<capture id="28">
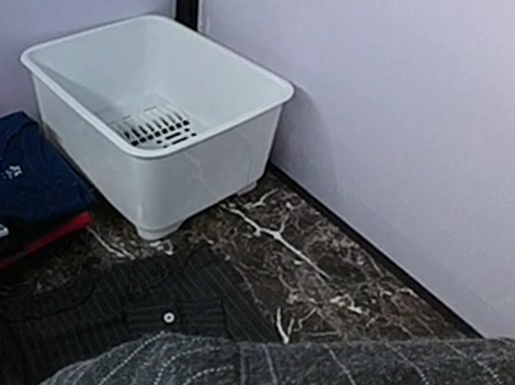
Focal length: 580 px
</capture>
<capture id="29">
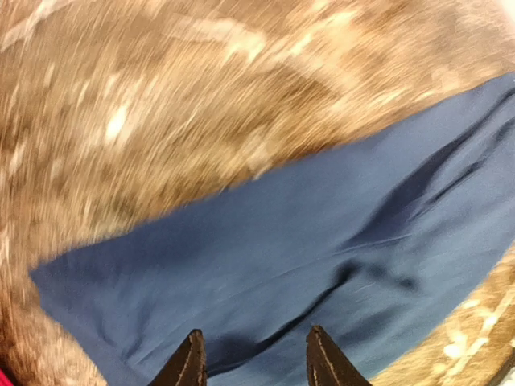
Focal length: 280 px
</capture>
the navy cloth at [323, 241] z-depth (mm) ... 184
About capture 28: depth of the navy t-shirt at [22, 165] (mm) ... 747
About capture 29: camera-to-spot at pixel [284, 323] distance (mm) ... 176
